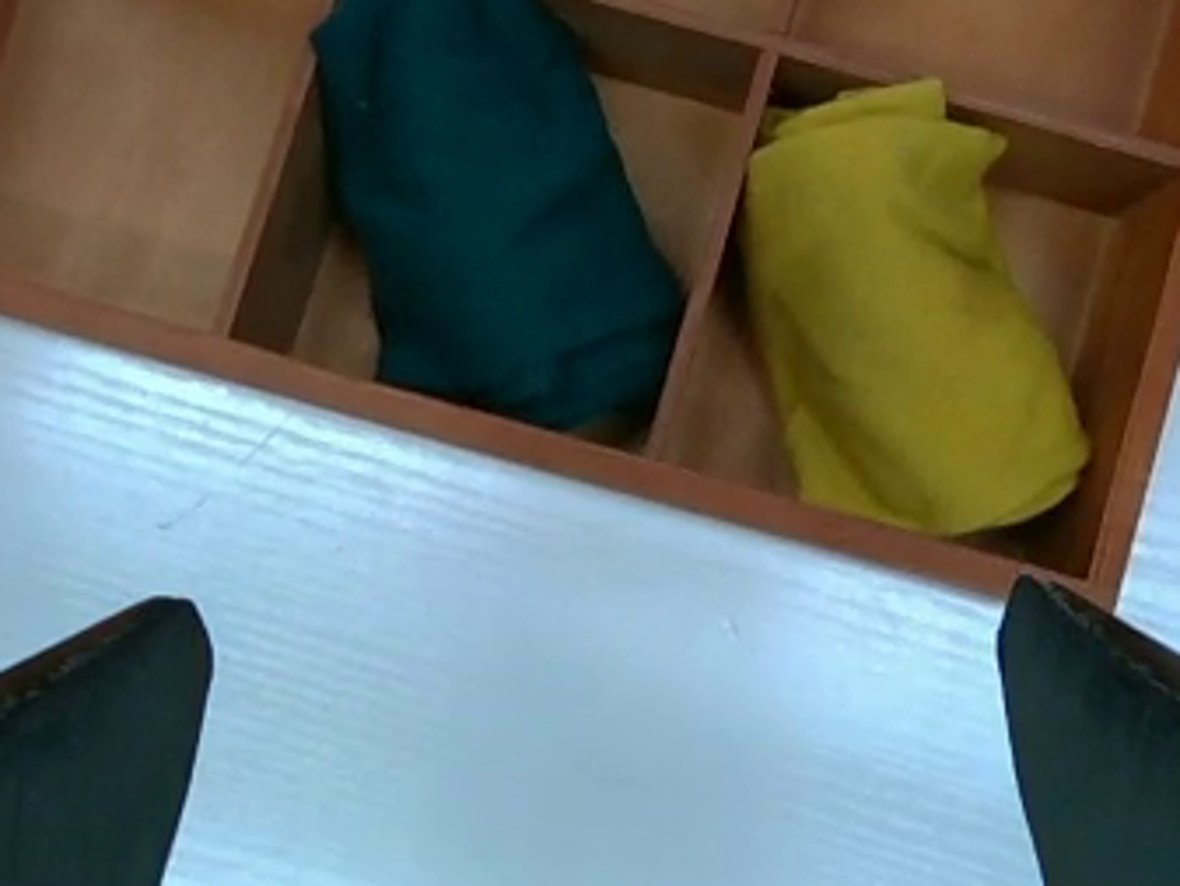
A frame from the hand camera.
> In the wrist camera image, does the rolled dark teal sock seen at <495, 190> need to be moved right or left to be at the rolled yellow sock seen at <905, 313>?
Right.
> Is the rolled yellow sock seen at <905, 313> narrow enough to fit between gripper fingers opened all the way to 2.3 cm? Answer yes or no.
No.
